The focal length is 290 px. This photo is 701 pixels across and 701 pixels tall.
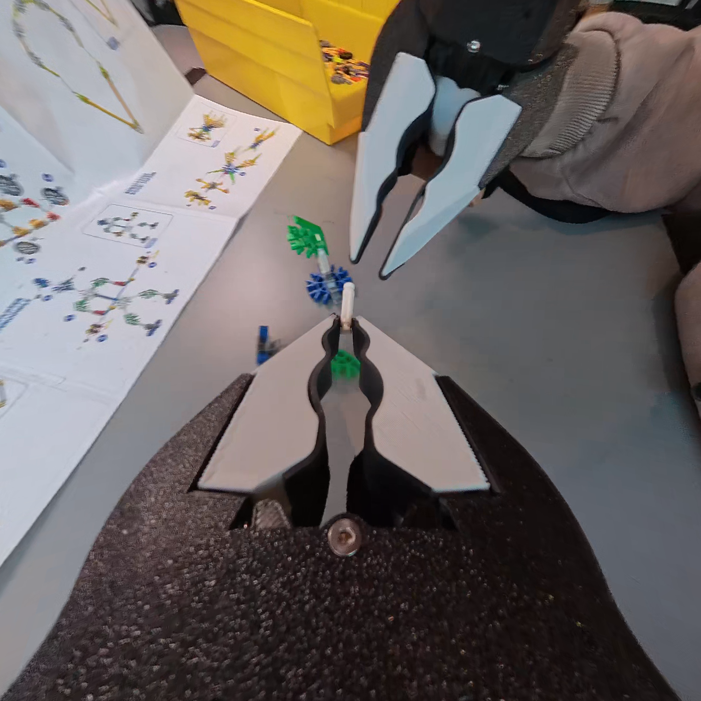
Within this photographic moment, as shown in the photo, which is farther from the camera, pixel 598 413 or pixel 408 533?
pixel 598 413

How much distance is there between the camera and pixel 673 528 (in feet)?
0.544

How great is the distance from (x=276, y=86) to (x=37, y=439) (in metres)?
0.412

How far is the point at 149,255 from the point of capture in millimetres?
267

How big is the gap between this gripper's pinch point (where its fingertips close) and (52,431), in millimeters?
209

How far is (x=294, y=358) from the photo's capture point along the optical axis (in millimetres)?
104

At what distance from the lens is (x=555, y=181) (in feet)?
0.857

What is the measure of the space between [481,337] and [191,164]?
0.358 m

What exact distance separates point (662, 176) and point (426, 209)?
0.814 ft

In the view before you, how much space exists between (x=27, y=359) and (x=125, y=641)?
273 millimetres

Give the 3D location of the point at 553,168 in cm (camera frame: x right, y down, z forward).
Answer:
(17.4, -15.6, 25.2)

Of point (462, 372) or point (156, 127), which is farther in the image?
point (156, 127)

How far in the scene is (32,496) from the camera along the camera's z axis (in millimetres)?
174

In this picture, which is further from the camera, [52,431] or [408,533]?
[52,431]

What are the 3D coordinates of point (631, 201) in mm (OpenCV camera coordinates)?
(246, -131, 258)

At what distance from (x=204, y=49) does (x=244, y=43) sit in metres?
0.118

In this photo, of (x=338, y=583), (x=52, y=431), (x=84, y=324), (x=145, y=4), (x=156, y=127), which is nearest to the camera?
(x=338, y=583)

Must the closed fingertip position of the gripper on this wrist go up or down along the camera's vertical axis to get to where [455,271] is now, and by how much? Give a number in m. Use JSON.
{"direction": "up", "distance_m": 0.055}

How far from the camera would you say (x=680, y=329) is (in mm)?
215

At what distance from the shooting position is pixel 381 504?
172 mm

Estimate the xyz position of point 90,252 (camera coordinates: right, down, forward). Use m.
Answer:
(-0.236, -0.089, 0.267)

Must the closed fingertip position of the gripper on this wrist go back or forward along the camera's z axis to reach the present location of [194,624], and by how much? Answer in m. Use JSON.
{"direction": "back", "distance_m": 0.111}

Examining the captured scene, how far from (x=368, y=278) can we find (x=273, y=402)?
189 millimetres

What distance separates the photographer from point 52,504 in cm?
17.2

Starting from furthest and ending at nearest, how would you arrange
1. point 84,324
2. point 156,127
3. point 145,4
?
1. point 145,4
2. point 156,127
3. point 84,324

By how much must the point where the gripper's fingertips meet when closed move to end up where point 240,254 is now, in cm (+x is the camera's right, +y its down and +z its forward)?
(-10.0, -7.3, 11.5)

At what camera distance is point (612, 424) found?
0.194m
